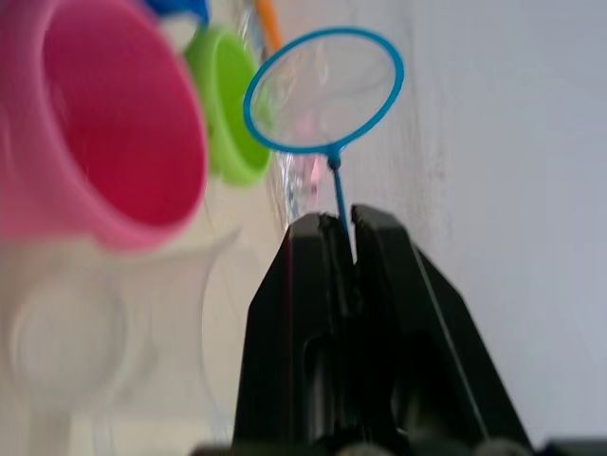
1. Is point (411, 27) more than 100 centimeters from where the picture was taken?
nope
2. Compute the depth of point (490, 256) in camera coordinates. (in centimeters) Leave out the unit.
63.0
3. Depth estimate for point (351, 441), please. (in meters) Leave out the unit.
0.065
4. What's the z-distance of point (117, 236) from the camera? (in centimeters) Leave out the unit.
13.3
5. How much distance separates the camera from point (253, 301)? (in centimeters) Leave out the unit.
6.7
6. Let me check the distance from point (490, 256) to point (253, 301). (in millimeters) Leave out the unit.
655
